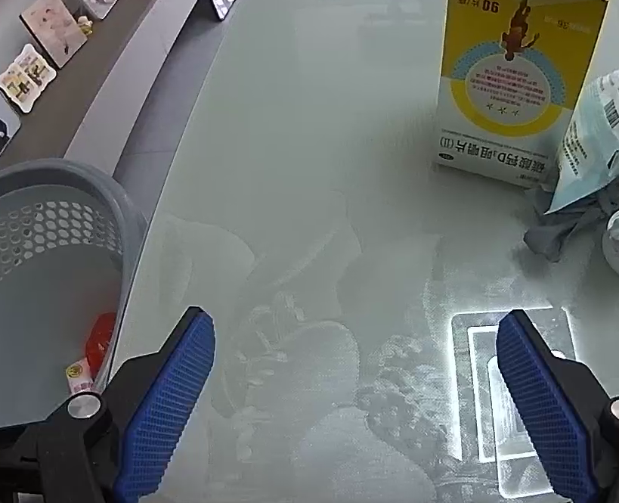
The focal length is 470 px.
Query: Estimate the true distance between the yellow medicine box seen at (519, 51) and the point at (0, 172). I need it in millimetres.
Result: Approximately 376 mm
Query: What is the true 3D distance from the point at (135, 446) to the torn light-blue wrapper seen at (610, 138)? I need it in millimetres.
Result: Approximately 200 mm
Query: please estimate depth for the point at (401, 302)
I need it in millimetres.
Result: Approximately 200 mm
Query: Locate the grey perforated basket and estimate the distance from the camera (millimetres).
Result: (1, 293), 367 mm
